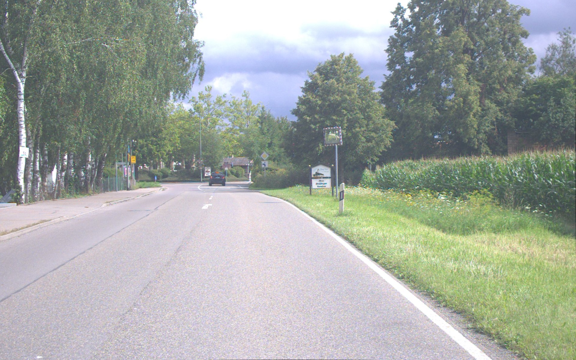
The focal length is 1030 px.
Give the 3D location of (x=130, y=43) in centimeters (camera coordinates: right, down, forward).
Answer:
(-593, -502, 3905)

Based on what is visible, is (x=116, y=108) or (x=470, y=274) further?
(x=116, y=108)

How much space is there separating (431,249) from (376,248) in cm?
111

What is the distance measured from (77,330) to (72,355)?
4.11ft

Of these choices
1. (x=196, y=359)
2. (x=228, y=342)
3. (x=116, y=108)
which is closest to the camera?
(x=196, y=359)

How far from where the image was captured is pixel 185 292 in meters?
12.0

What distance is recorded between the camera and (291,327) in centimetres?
950

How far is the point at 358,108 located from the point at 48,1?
4144 centimetres

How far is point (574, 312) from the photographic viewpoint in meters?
9.79

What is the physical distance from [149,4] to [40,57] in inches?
496

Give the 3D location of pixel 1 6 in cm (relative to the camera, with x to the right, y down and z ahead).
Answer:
(-1085, -645, 3920)

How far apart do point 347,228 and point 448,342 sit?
14.2 meters

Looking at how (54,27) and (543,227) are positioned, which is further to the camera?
(54,27)

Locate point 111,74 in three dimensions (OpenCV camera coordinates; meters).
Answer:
(-6.97, -4.05, 41.02)

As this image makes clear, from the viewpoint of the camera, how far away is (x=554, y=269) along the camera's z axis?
1454cm

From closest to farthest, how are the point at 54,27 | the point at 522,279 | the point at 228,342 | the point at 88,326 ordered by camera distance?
the point at 228,342
the point at 88,326
the point at 522,279
the point at 54,27

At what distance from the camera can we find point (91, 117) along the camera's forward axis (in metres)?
42.0

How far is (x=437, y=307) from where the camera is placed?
36.0 ft

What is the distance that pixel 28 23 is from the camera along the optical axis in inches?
1448

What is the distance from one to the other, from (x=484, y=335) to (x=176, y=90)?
51274 millimetres

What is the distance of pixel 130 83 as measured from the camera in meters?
39.2

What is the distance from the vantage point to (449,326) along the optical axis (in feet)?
31.5
